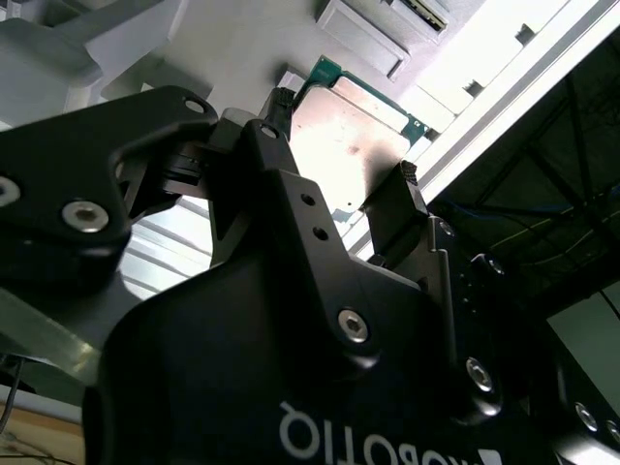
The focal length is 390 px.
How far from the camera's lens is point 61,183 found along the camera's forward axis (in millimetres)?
66

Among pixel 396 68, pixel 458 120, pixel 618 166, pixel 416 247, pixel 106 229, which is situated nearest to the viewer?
pixel 106 229

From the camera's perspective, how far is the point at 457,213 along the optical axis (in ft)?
4.221

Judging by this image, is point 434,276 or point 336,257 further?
point 434,276

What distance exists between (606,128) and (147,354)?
1396 mm

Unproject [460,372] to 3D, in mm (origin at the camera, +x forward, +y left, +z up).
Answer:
(75, -30, -28)

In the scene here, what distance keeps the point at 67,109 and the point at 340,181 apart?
0.315ft

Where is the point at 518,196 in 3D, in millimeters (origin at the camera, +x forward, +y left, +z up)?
(1241, -685, 114)

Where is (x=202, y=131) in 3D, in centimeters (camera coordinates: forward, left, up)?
(10.5, 2.9, 2.7)

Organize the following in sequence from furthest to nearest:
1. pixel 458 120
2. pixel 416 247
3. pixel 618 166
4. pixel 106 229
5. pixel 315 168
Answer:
1. pixel 618 166
2. pixel 458 120
3. pixel 315 168
4. pixel 416 247
5. pixel 106 229

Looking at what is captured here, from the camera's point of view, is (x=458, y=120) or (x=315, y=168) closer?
(x=315, y=168)

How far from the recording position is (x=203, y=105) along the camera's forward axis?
0.111 meters

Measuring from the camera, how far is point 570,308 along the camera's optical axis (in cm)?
112.9

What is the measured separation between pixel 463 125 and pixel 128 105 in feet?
0.785

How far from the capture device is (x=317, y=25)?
0.738 feet

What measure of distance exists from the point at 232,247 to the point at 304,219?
26 mm

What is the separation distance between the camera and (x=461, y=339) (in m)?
0.082

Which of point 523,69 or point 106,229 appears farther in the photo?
point 523,69

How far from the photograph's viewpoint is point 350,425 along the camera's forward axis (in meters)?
0.063

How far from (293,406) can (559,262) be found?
1.664 m

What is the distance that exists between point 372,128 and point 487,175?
1.187 metres

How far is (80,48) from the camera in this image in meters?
0.119

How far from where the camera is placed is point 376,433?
64 millimetres
